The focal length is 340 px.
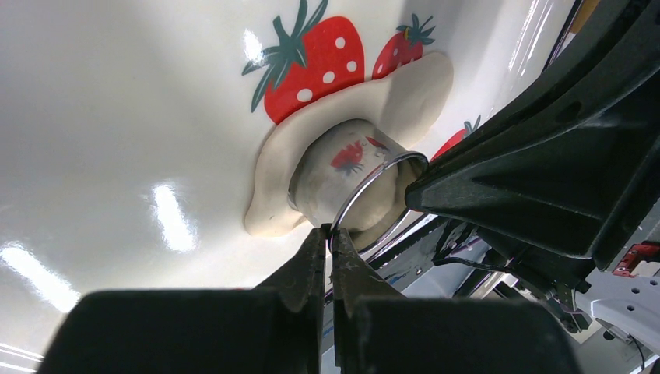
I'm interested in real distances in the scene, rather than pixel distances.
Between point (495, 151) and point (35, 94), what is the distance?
0.14m

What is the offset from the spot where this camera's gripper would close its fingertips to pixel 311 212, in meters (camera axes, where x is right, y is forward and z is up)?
(-0.007, 0.002, 0.009)

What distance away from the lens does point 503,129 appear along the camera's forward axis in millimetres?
137

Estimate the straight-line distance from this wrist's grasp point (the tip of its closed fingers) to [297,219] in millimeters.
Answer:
29

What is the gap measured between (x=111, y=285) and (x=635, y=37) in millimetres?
190

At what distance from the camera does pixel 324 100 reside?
13.3 cm

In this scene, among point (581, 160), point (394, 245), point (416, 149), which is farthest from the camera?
point (394, 245)

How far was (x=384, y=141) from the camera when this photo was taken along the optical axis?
0.488 feet

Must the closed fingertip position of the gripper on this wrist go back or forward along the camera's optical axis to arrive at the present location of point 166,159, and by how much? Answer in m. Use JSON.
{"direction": "back", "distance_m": 0.043}

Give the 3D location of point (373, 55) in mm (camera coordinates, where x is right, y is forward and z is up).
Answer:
(17, 137, 55)

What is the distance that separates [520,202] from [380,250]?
164mm

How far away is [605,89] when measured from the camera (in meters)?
0.10

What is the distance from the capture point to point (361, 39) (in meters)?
0.13

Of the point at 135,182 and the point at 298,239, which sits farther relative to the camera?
the point at 298,239

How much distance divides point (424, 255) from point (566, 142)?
11.55 inches

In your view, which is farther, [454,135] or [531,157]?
[454,135]

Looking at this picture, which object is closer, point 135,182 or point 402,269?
point 135,182

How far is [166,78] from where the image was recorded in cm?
9.0

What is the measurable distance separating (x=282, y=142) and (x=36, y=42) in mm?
76

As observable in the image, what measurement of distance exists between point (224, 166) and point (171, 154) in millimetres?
21

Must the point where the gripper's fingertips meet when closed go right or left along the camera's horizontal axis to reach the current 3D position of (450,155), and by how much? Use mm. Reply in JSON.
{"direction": "right", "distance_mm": 56}

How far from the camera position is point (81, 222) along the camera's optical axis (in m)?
0.10

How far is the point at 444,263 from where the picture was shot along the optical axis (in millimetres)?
440

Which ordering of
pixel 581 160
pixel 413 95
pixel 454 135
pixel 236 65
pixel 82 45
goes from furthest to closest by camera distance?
pixel 454 135
pixel 413 95
pixel 581 160
pixel 236 65
pixel 82 45

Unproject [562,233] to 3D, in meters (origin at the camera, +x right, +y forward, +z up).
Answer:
(0.099, 0.143, -0.018)

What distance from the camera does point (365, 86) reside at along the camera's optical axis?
143 millimetres

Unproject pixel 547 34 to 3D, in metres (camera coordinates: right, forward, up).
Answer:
(0.154, 0.236, 0.111)
